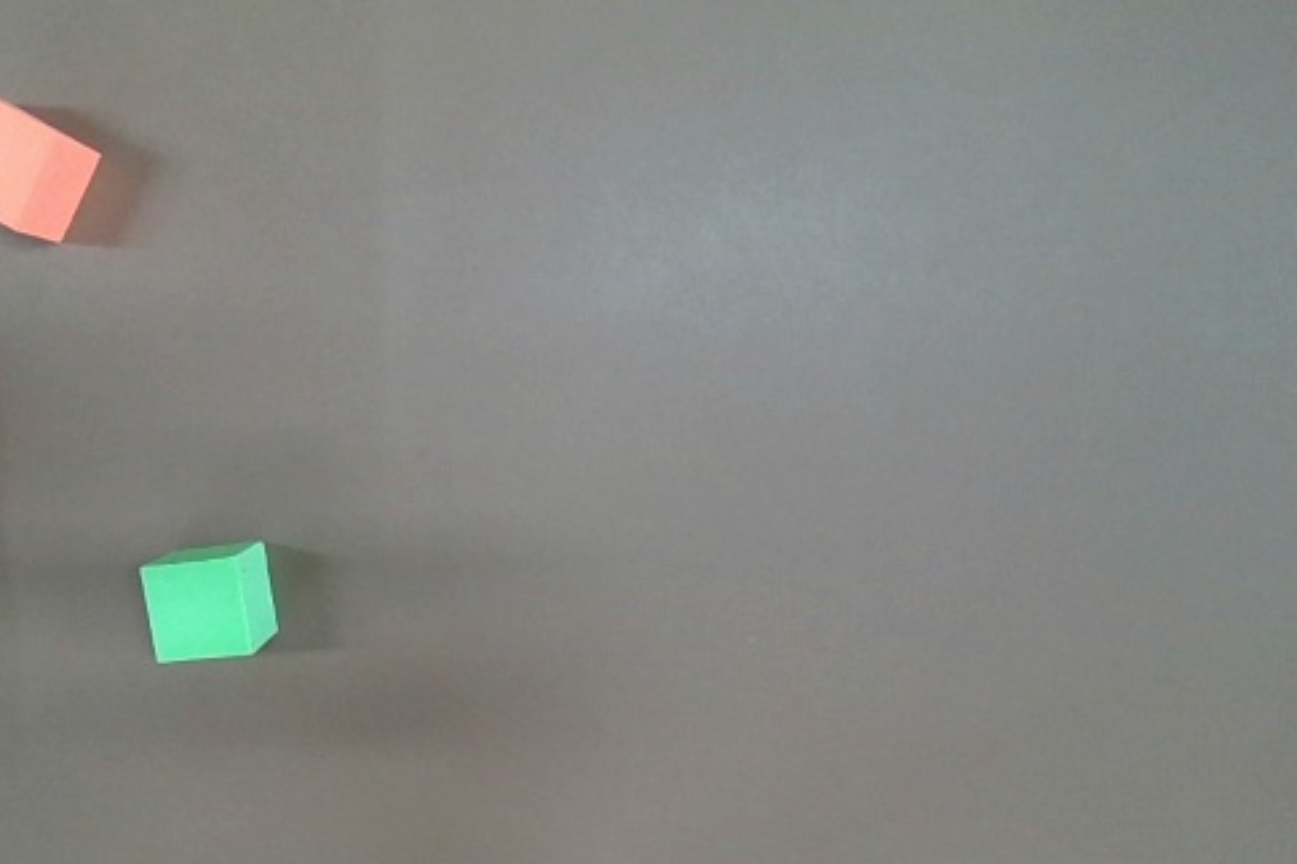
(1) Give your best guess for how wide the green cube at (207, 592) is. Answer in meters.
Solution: ~0.08 m
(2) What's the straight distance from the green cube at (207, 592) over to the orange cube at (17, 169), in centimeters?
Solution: ~26 cm
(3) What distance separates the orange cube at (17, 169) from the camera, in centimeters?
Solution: ~58 cm
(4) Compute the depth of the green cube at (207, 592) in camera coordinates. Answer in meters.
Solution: ~0.62 m
